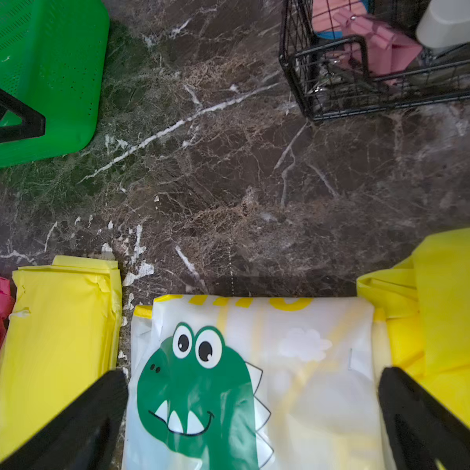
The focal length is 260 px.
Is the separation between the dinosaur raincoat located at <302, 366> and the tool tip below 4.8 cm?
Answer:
no
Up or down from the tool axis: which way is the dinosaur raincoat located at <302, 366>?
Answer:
down
